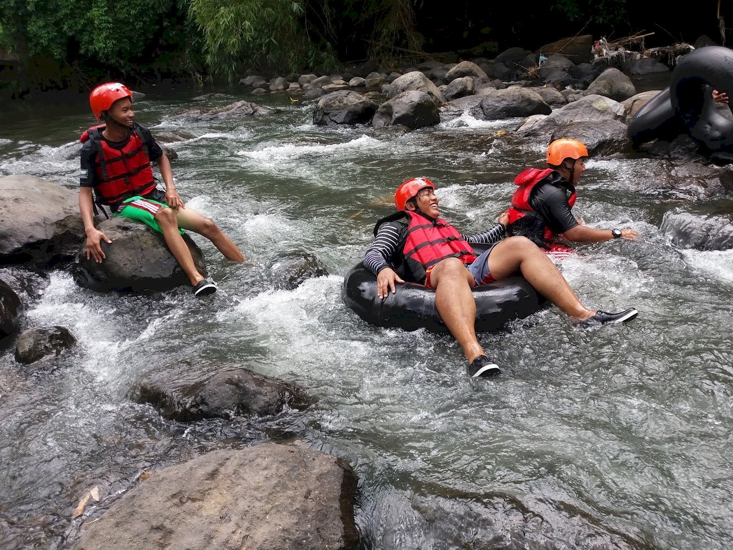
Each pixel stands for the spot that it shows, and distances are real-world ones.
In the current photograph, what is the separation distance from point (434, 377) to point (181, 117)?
494 inches

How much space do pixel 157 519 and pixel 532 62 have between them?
17465 mm

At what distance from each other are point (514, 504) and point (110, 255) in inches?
152

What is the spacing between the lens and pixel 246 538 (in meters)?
2.50

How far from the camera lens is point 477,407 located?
3527mm

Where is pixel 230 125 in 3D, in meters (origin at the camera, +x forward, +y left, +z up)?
(13.34, 2.91, 3.22)

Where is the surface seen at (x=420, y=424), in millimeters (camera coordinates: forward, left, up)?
(3425, -297, -824)

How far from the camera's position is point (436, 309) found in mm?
4100

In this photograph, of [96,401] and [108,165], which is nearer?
[96,401]

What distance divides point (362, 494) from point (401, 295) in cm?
157

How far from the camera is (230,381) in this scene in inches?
142

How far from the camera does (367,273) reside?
4.60 metres

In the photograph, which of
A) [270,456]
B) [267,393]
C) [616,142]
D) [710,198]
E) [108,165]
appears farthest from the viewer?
[616,142]

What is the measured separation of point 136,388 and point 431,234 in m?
2.26

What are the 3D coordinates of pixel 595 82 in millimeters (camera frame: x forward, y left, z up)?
(12696, -4695, 3952)

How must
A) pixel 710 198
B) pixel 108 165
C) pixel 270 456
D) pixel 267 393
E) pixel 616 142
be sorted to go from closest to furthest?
pixel 270 456
pixel 267 393
pixel 108 165
pixel 710 198
pixel 616 142

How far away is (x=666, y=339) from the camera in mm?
3994

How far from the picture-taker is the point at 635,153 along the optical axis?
833 centimetres

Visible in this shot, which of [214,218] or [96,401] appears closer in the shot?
[96,401]

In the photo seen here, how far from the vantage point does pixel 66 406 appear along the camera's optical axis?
381 cm

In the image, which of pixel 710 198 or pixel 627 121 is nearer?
pixel 710 198

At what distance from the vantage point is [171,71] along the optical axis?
24.0 meters

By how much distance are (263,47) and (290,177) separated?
38.7 ft
